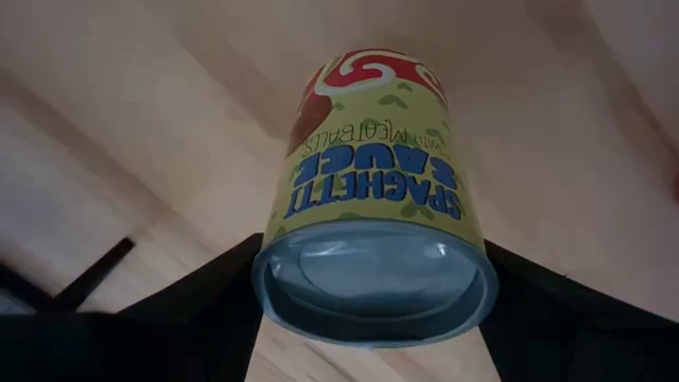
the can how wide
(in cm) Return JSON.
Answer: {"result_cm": 5.4}
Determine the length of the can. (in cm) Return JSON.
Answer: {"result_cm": 9.6}
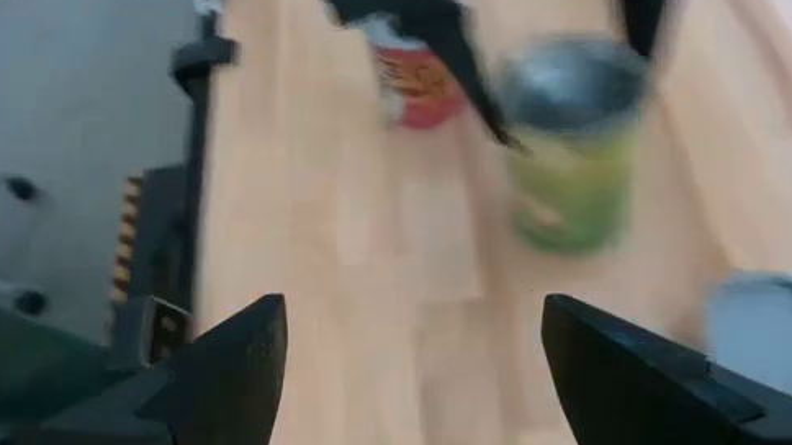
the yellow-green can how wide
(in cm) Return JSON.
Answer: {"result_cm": 5.5}
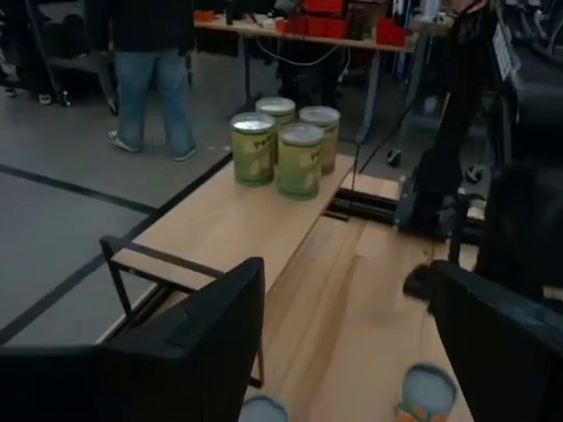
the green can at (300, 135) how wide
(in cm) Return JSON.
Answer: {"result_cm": 6.0}
